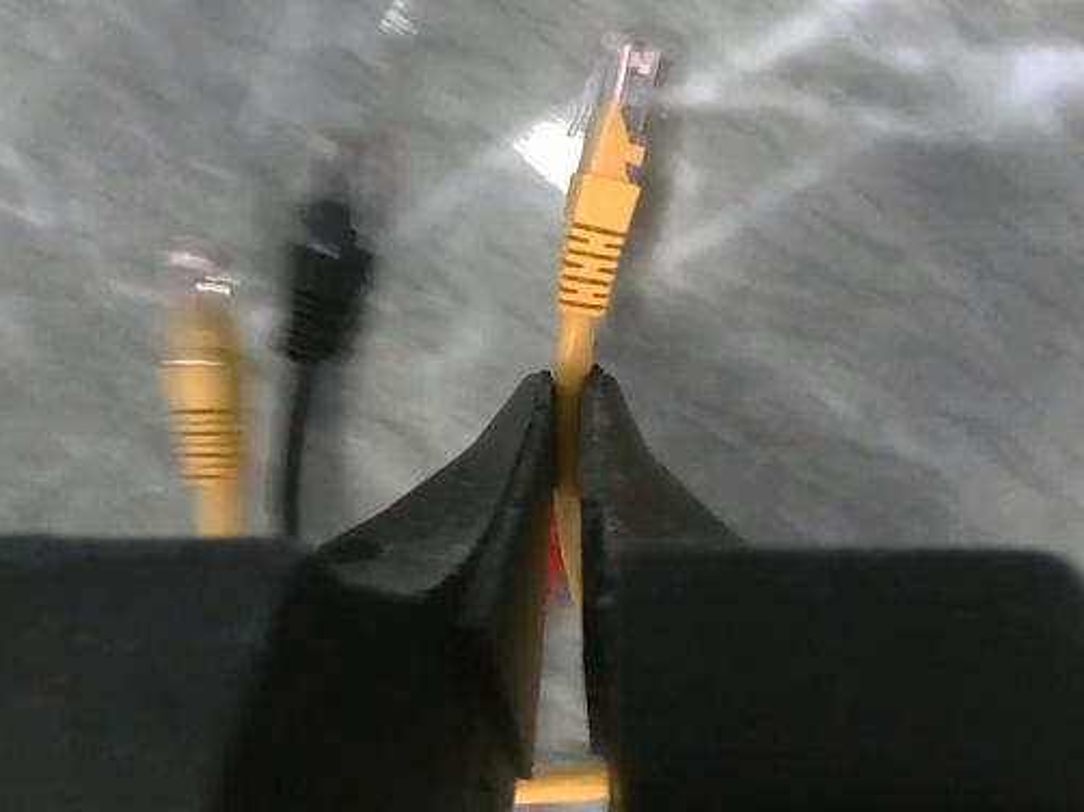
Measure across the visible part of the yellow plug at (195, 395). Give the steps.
Real size ≈ 1.5 cm
Opposite edges: (167, 396), (245, 394)
Apparent size = √((245 - 167)² + (396 - 394)²) = 78 px
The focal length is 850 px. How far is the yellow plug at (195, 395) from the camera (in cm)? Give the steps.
Distance = focal length × real size / apparent size = 850 × 1.5 / 78 = 16.3 cm
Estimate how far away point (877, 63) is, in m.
0.130
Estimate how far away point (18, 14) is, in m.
0.169
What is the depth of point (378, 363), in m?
0.168
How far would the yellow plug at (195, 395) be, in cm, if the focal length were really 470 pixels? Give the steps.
Distance = focal length × real size / apparent size = 470 × 1.5 / 78 = 9.0 cm
